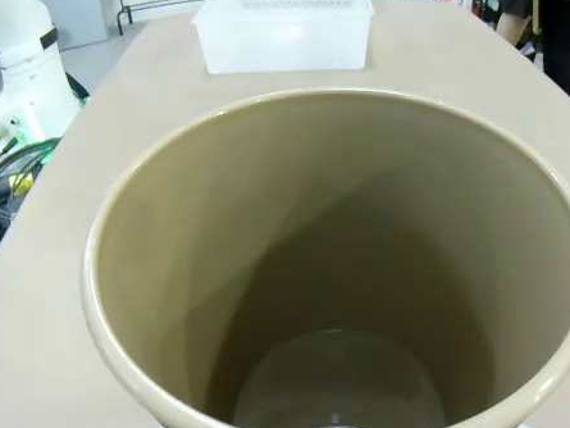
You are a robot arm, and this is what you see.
Input: Pixel (141, 419) — depth? [metres]
Output: It's 0.226 meters away.
Input: Is pixel (551, 60) farther from the camera than pixel (33, 150), or is it the other way around?
Output: That's pixel (551, 60).
Input: depth of pixel (63, 201)
[metres]
Output: Its depth is about 0.383 meters.
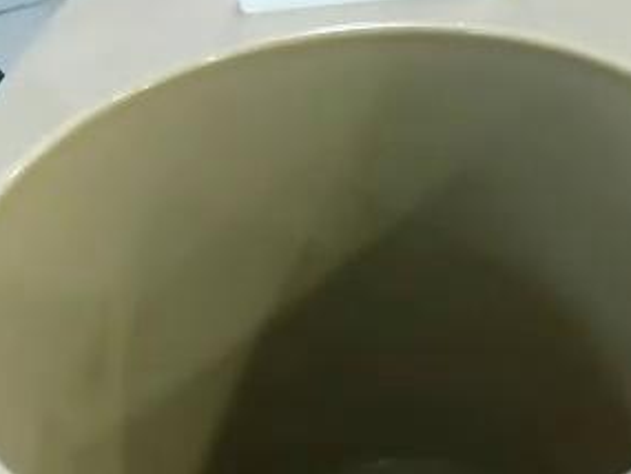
Input: Pixel (521, 253) — depth? [metres]
Output: It's 0.128 meters away.
Input: Is pixel (474, 213) farther from the camera than pixel (240, 25), or is it the other way around?
Output: That's pixel (240, 25).
Input: depth of pixel (574, 308)
[metres]
Output: Its depth is about 0.125 meters.
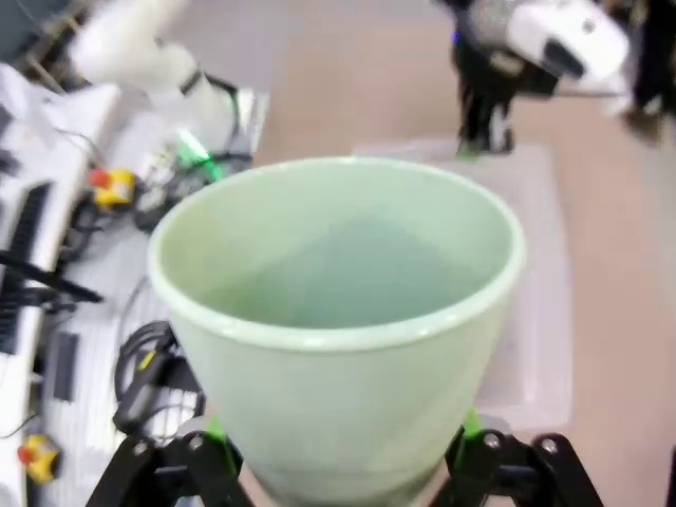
Input: Pixel (82, 269) — depth? [metres]
Output: It's 0.718 meters away.
Input: depth of pixel (601, 381)
[metres]
Output: Its depth is about 0.357 meters.
